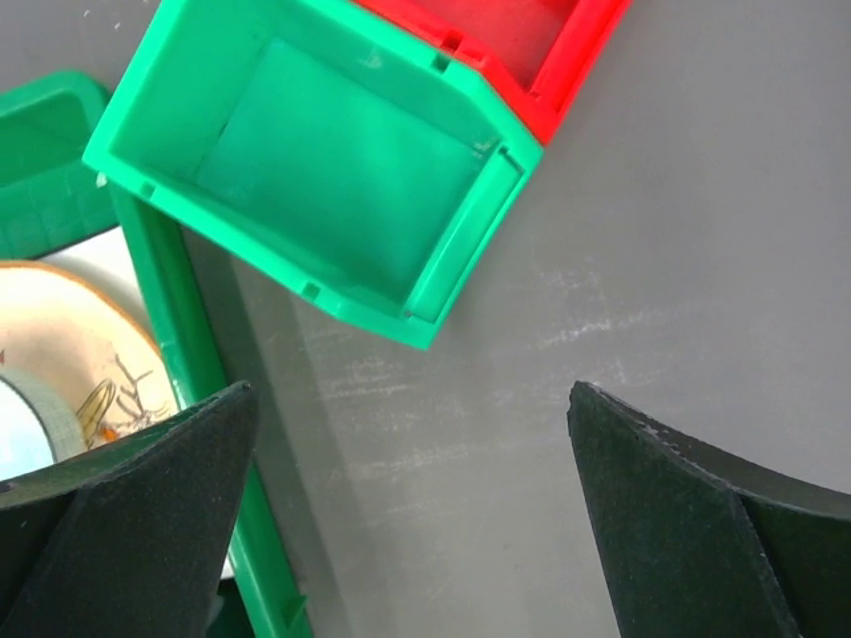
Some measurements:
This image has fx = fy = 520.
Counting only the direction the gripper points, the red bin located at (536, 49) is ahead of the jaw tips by 219 millimetres.
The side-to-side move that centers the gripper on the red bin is 66 millimetres right.
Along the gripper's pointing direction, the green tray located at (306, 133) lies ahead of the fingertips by 199 millimetres.
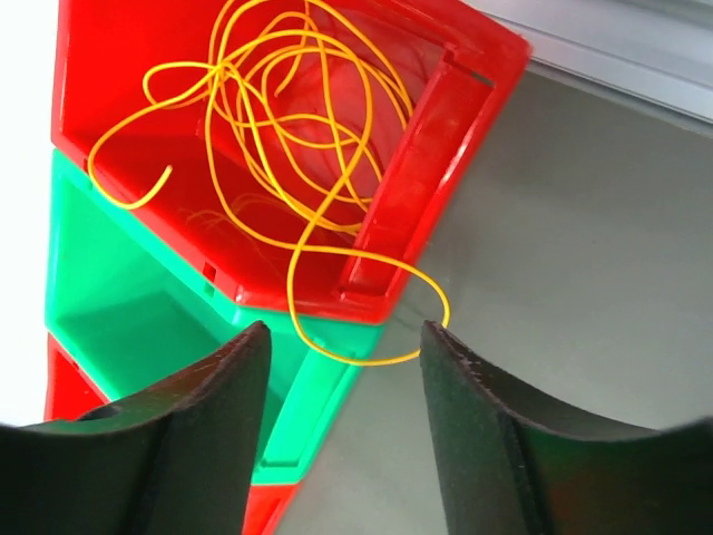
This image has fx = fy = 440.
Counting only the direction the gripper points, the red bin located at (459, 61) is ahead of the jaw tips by 57 millimetres.
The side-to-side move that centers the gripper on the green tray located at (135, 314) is 145 millimetres left.
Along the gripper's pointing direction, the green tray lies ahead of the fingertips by 86 millimetres.
